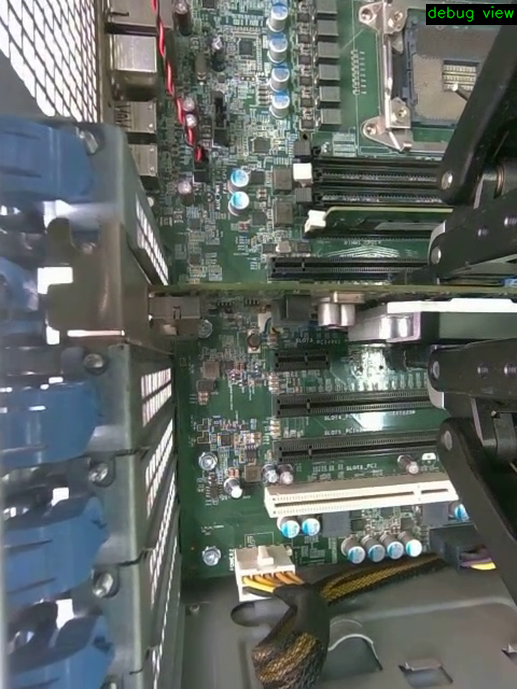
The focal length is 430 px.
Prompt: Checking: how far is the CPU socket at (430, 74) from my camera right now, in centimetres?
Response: That's 20.4 cm.

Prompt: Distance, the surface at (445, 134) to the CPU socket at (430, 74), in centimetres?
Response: Looks like 3.0 cm.

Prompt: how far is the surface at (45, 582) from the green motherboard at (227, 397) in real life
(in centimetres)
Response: Close to 12.9 cm.

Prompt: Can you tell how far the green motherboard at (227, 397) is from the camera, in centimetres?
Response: Somewhere near 19.1 cm.

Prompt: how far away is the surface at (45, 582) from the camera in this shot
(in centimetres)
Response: Around 6.3 cm.

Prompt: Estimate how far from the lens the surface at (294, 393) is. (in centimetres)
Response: I'd say 19.4 cm.

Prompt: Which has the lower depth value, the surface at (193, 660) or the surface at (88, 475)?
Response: The surface at (88, 475) is closer to the camera.

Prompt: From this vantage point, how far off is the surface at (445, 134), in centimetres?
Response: Around 20.5 cm.

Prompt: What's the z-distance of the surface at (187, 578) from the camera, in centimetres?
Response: It's 18.7 cm away.

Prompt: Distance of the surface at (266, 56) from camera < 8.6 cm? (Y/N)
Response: N

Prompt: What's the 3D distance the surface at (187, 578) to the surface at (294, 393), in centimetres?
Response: Close to 9.5 cm.

